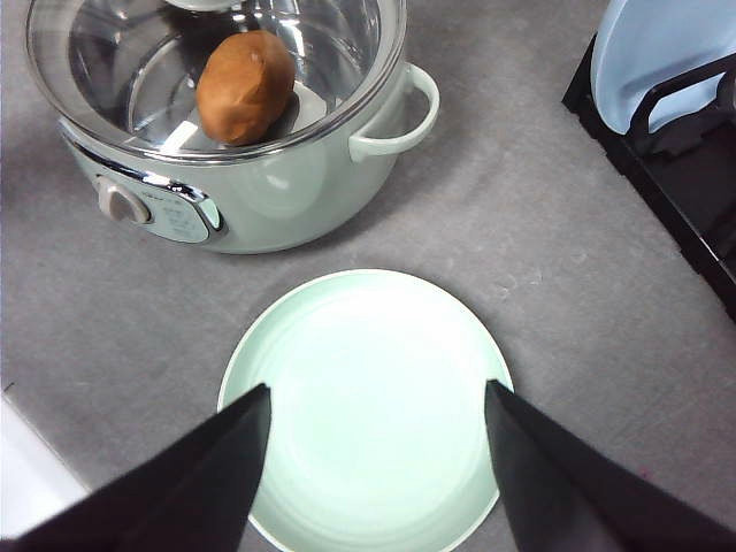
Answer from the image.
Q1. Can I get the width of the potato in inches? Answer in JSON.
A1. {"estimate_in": 3}

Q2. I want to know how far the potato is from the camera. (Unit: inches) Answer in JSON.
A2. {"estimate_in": 14}

